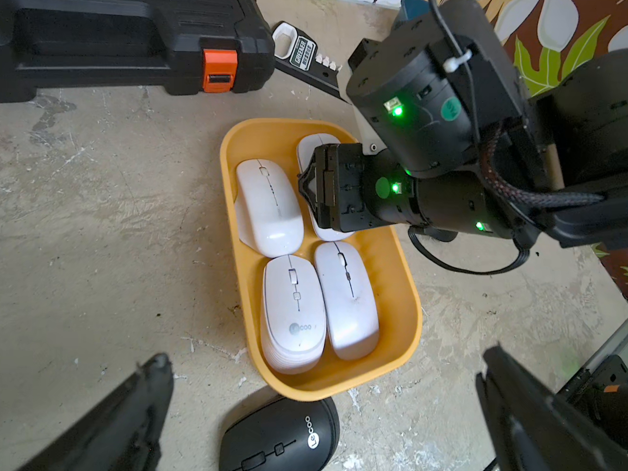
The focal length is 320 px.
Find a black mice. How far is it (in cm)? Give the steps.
Location: (281, 443)
Edge pixels: (222, 438), (338, 438)
Size in the image = 338 − 222 = 116 px
Real size ≈ 9.0 cm
Depth = focal length × real size ÷ size in the image = 320 × 9.0 ÷ 116 = 24.8 cm
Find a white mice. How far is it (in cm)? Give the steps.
Location: (268, 215)
Edge pixels: (260, 159), (275, 256)
Size in the image = √((275 − 260)² + (256 − 159)²) = 98 px
Real size ≈ 10.4 cm
Depth = focal length × real size ÷ size in the image = 320 × 10.4 ÷ 98 = 34.0 cm
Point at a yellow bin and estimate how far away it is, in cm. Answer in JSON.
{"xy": [265, 138], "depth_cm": 35.2}
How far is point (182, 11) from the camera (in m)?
0.341
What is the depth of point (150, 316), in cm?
26.9
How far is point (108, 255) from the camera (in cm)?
27.7
